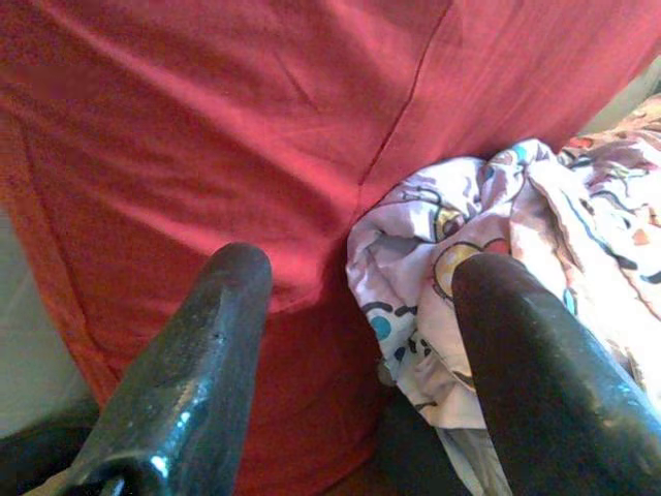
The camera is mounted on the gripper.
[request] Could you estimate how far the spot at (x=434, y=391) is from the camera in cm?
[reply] Approximately 44.0 centimetres
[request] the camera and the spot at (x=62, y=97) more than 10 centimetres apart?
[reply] Yes
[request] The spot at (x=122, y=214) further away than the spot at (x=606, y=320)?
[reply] No
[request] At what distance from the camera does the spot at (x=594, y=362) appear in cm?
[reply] Approximately 6.0 centimetres
